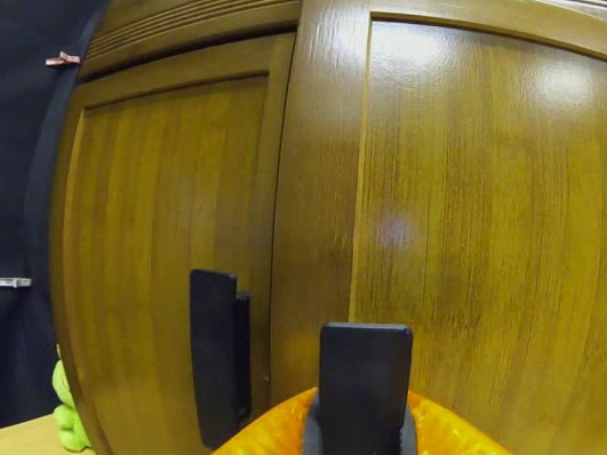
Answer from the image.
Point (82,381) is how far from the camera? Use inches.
11.8 inches

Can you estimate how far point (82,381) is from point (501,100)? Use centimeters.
44.1 centimeters

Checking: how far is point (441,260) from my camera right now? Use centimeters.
15.5 centimeters

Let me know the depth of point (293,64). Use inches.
6.9 inches

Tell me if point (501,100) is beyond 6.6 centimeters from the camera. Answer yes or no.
yes

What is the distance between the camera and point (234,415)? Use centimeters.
20.4 centimeters

